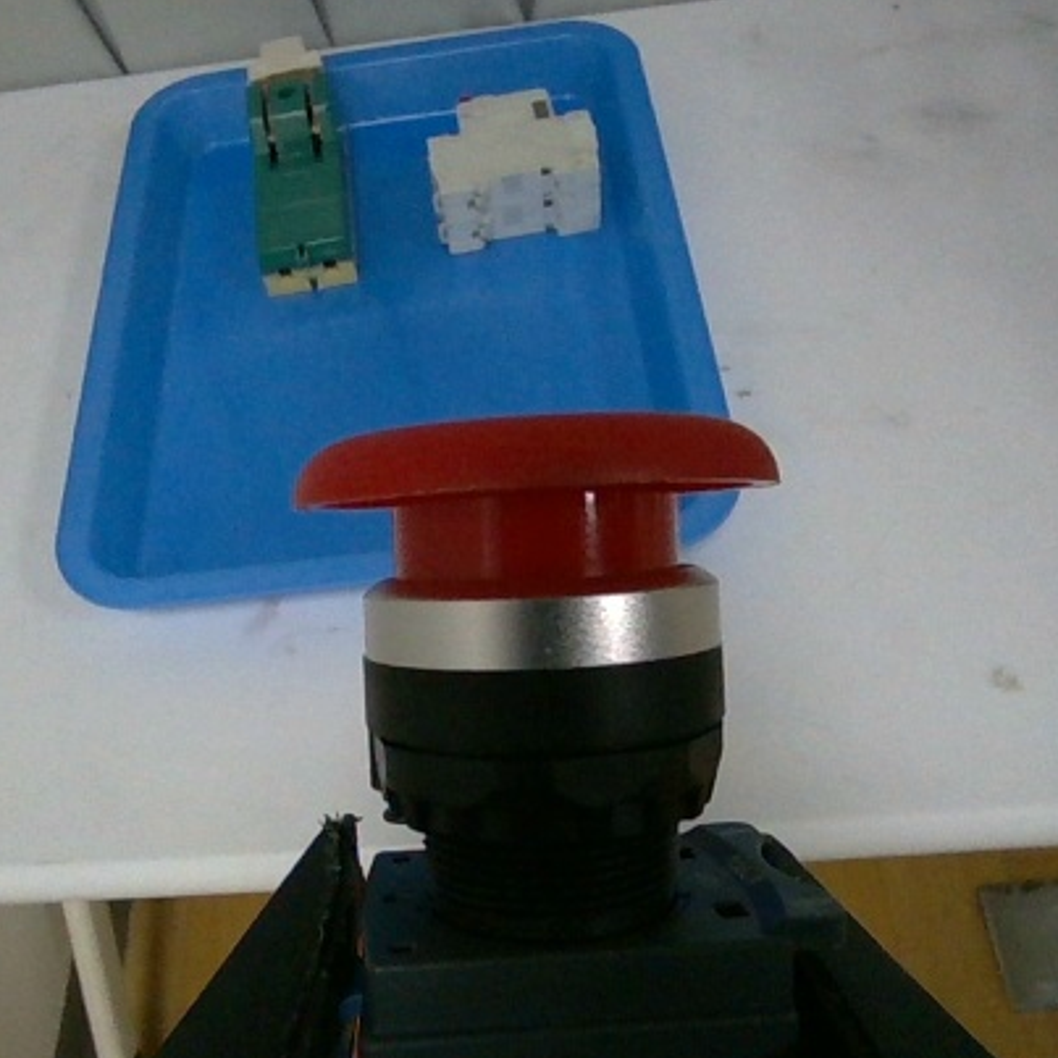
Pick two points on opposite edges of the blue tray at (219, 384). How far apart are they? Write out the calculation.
Physical size ≈ 26.7 cm
Edge pixels: (89, 358), (688, 267)
Size in pixels = √((688 − 89)² + (358 − 267)²) = 606 px
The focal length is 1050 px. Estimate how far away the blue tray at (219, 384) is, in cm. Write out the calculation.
Distance = focal length × physical size / size in pixels = 1050 × 26.7 / 606 = 46.3 cm
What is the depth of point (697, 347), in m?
0.426
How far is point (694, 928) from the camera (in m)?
0.081
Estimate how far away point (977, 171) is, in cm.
49.4
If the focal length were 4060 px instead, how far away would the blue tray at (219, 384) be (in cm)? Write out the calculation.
Distance = focal length × physical size / size in pixels = 4060 × 26.7 / 606 = 178.9 cm
